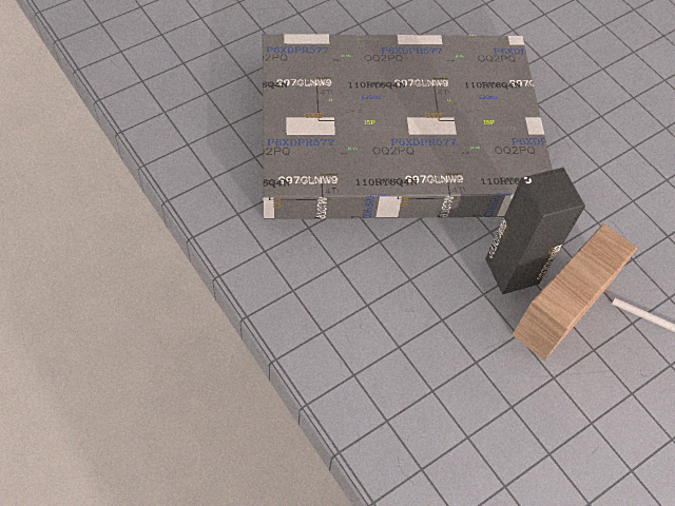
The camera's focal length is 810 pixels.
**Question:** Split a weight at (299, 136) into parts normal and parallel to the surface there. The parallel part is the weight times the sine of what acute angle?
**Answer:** 0 deg

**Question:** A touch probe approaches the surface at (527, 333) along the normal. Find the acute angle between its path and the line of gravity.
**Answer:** 90 deg

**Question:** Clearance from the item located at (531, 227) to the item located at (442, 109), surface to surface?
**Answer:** 0.9 inches

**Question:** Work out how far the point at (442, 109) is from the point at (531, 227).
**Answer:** 5.1 inches

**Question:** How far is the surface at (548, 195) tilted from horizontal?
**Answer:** 0 deg

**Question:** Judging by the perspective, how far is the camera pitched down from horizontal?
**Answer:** 60 deg

